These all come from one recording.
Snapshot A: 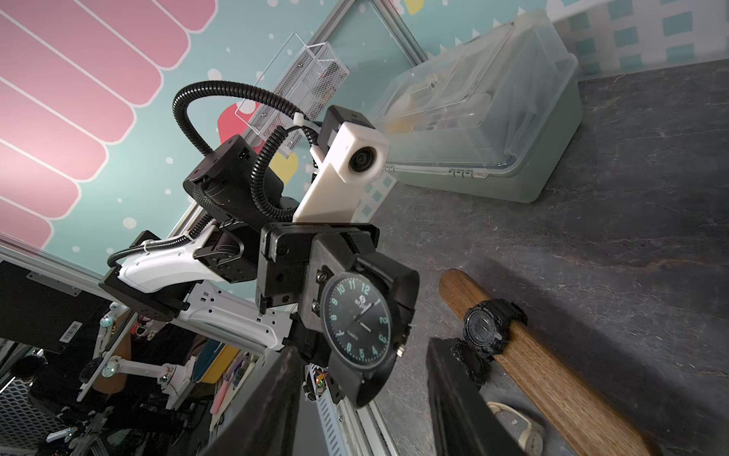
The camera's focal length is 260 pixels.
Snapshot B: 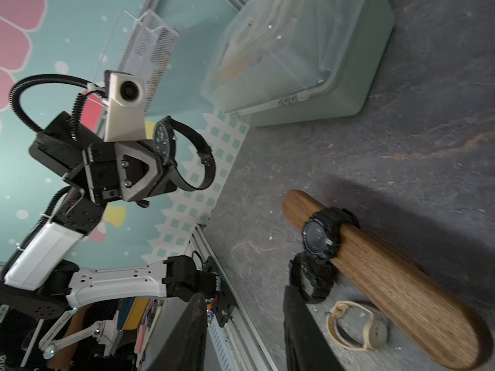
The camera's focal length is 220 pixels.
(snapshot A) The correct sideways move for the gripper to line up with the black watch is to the right.
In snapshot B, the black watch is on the left.
